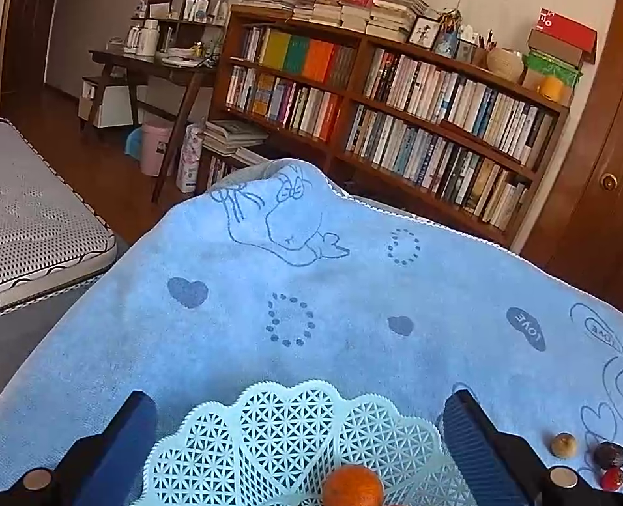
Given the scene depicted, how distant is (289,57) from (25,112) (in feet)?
10.042

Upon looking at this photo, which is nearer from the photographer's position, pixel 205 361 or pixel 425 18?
pixel 205 361

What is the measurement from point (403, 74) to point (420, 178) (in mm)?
432

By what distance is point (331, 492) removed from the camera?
8.42 inches

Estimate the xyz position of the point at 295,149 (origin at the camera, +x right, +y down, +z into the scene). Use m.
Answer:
(-0.077, -0.518, 1.960)

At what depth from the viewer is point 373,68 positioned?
1543 mm

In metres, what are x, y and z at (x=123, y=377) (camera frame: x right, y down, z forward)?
(-0.117, 0.075, 0.221)

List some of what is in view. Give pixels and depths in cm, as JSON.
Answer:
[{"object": "bookshelf", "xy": [399, 103], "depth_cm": 151.8}, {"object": "pale green lattice basket", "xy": [236, 449], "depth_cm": 22.4}]

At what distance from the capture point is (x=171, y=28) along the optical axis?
224.6 centimetres

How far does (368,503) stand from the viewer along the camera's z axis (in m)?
0.206

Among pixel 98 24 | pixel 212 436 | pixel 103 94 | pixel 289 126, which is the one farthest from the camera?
pixel 98 24

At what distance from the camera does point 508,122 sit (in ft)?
4.193

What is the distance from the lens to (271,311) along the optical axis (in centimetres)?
36.8

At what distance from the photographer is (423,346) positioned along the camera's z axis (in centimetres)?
39.7

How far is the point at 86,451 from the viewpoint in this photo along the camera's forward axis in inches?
2.95

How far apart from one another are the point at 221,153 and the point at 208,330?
73.29 inches

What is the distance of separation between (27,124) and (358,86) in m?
3.063

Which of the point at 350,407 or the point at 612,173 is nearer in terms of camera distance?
the point at 350,407
